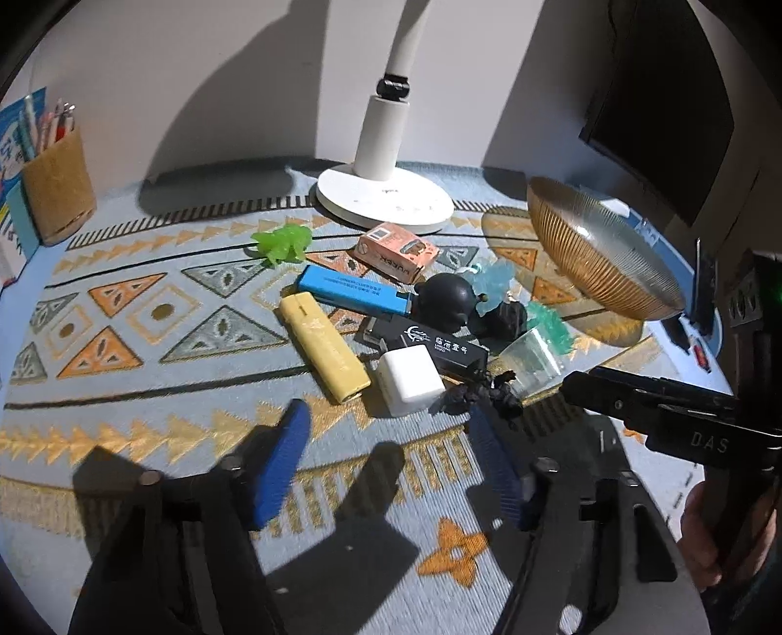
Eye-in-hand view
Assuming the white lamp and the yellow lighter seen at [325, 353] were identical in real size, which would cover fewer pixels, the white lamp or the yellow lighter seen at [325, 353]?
The white lamp.
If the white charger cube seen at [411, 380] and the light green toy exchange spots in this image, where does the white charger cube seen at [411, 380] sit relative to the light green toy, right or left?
Left.
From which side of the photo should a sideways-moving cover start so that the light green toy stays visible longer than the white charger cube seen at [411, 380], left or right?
Right.
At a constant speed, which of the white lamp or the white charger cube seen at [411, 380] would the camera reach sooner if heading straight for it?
The white charger cube.
